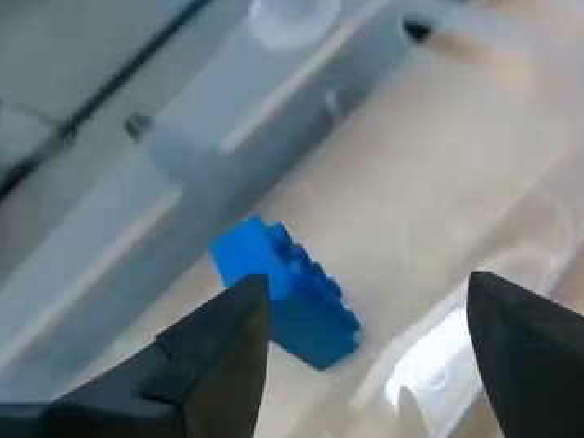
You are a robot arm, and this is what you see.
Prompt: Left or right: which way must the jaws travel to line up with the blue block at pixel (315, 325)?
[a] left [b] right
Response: [a]

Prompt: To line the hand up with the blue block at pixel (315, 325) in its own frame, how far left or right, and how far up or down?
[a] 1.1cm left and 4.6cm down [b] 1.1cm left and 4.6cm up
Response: [a]

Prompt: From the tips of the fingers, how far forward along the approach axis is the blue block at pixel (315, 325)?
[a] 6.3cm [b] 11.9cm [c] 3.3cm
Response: [a]

